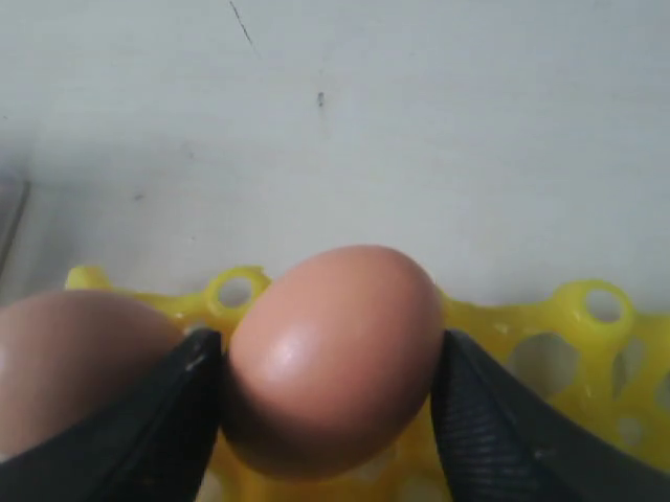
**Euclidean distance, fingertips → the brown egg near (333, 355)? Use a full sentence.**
The brown egg near (333, 355) sits 3.2 cm from the gripper's fingertips.

